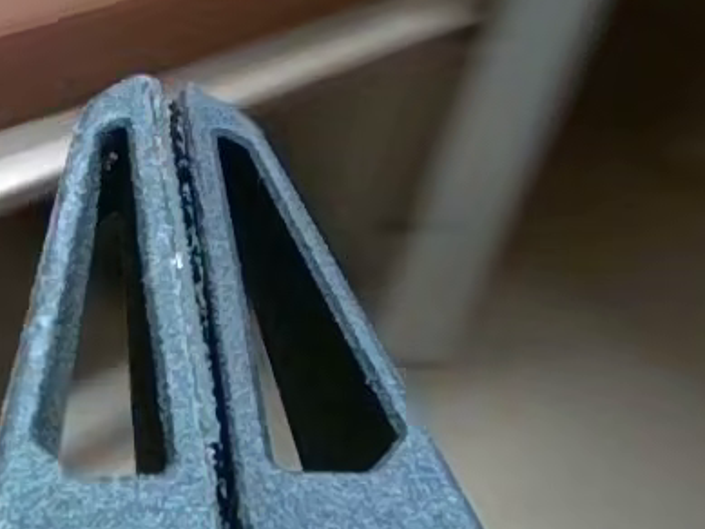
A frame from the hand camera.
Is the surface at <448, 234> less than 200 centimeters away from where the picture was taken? Yes.
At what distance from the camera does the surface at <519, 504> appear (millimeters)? Close to 1320 millimeters.
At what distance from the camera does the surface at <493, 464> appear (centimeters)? About 134.4 centimeters.
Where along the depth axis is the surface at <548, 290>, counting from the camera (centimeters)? Roughly 159.6 centimeters.
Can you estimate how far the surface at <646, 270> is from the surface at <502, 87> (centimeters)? roughly 60.3 centimeters
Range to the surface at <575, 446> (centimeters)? The camera is 140.9 centimeters from the surface at <575, 446>.
